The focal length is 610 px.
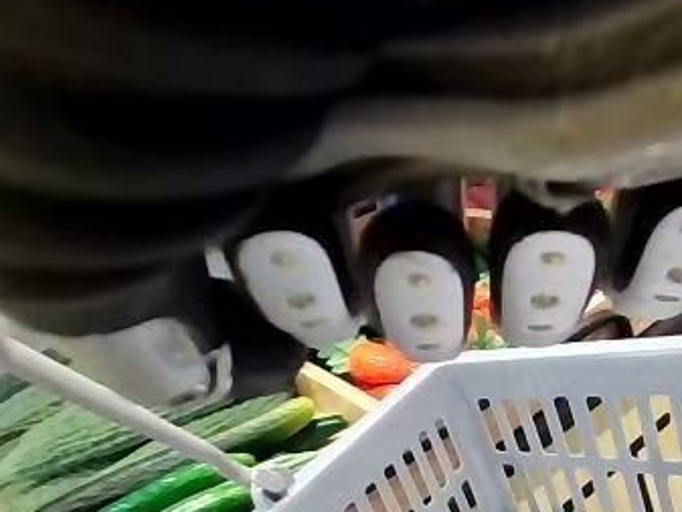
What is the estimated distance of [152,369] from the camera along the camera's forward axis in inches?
3.55

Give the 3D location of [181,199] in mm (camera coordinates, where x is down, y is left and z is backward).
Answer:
(-5, 16, -66)

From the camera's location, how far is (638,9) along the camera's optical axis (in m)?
0.054

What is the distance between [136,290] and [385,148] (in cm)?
3.5

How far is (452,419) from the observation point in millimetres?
281

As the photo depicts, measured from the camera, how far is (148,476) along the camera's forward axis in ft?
1.603

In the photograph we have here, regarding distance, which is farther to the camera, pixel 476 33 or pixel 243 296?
pixel 243 296

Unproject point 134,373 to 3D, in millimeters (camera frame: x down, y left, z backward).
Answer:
(17, 29, -90)

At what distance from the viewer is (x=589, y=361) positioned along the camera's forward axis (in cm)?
24.9

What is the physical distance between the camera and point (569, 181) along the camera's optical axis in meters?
0.066

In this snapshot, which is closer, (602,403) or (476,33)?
(476,33)

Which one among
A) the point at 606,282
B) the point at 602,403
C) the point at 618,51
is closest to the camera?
the point at 618,51

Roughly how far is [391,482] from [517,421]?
0.072 m

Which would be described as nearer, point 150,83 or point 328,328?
point 150,83

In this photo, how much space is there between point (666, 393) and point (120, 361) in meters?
0.221

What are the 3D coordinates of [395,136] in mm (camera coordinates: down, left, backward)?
(-12, -6, -66)

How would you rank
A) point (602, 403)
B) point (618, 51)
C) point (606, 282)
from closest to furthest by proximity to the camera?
point (618, 51)
point (606, 282)
point (602, 403)

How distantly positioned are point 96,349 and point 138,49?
47 mm

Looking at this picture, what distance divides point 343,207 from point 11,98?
0.121 feet

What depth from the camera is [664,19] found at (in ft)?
0.173

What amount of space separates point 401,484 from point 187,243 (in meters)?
0.215

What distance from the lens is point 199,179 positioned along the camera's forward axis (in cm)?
6.5

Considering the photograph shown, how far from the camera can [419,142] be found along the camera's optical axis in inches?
2.59
